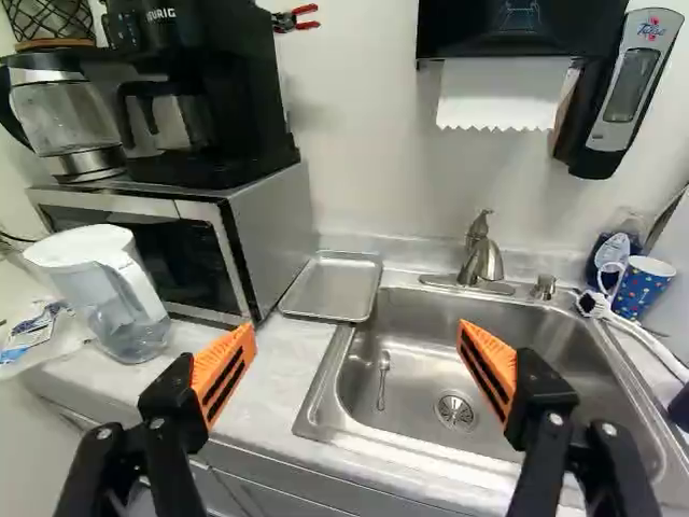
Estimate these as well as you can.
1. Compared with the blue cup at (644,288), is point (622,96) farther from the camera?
nope
